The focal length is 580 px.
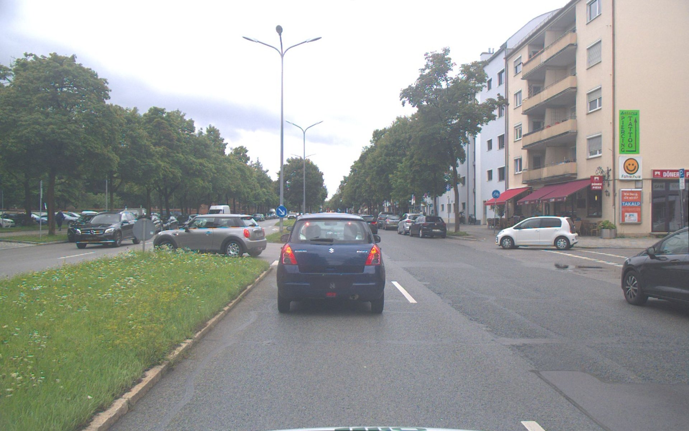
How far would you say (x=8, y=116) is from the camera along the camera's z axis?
33.8 metres

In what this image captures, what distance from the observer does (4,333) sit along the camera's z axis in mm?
5839

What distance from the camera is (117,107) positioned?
127 feet

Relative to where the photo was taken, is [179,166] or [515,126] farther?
[179,166]

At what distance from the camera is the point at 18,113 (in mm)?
34595

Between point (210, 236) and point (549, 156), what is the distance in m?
31.3

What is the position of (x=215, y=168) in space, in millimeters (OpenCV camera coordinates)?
(-17310, -5364, 74618)

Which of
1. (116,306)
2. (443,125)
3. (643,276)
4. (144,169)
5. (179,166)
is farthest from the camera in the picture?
(179,166)

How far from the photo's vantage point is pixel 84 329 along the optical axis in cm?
635

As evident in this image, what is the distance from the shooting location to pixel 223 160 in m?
74.6

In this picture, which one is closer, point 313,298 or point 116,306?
point 116,306

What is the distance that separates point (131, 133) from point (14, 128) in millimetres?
9680

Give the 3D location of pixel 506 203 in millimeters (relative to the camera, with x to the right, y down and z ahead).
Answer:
(14280, -760, 52851)

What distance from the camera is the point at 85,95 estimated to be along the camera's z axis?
35.9m

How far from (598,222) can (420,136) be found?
1190 cm

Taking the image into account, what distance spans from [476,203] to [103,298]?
5868cm

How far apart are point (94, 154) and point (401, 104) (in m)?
20.2

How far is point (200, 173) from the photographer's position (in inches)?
2546

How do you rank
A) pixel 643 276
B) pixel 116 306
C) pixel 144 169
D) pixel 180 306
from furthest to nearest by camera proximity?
pixel 144 169 → pixel 643 276 → pixel 116 306 → pixel 180 306

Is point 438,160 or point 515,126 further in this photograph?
point 515,126

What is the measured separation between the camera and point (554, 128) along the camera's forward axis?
134 feet

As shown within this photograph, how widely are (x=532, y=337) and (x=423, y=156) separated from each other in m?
33.3

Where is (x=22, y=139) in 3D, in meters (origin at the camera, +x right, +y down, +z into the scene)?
(-19.24, -4.03, 33.98)
